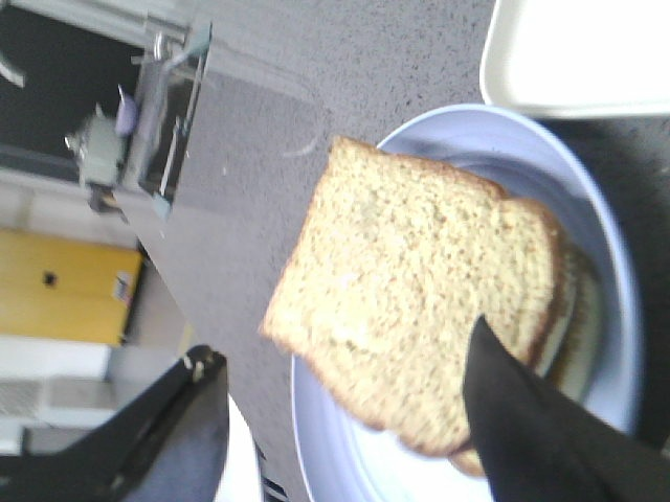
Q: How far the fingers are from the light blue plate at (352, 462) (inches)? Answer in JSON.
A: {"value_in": 7.8}
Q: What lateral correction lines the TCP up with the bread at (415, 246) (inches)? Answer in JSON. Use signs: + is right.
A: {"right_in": 1.2}
